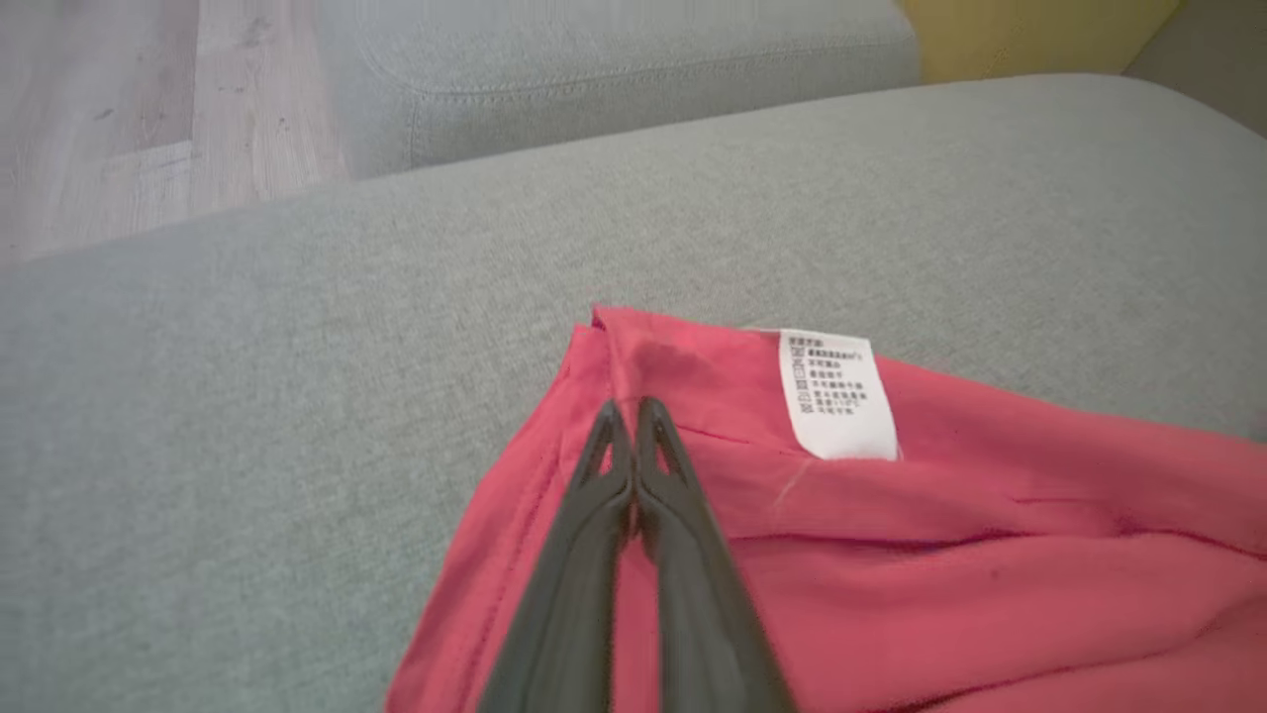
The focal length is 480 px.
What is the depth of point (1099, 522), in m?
0.130
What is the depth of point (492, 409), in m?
0.154
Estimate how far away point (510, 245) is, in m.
0.199
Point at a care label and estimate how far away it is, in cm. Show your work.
Pixel: (837, 394)
Opposite edges: (787, 404), (882, 385)
Span in pixels = sqrt((882 - 787)^2 + (404 - 385)^2) = 97 px
Physical span ≈ 2.8 cm
Depth = focal length * physical span / span in pixels = 480 * 2.8 / 97 = 13.9 cm
